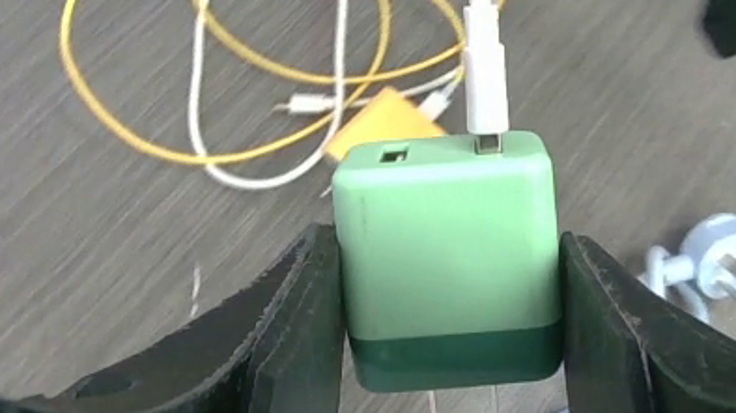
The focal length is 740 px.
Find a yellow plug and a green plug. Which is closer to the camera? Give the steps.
Yellow plug: pixel (387, 116), depth ≈ 32.7 cm
Green plug: pixel (445, 227), depth ≈ 12.9 cm
Compare the depths: 12.9 < 32.7
Closer: green plug
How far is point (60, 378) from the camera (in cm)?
30.5
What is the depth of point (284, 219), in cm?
33.6
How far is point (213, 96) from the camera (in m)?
0.355
